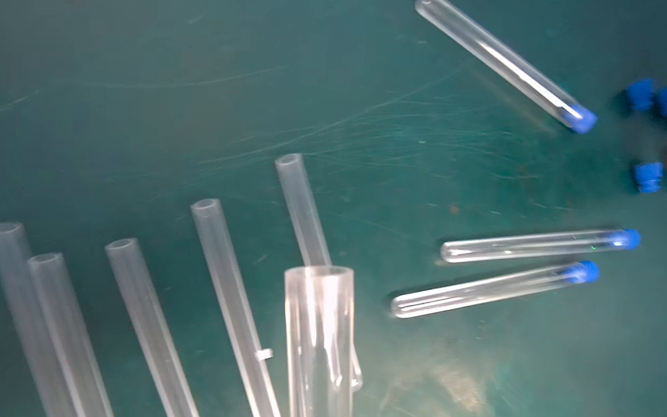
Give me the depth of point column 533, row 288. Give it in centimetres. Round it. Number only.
26
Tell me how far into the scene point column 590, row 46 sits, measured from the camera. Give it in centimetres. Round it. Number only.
32
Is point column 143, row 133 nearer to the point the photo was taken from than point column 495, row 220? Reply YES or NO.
YES
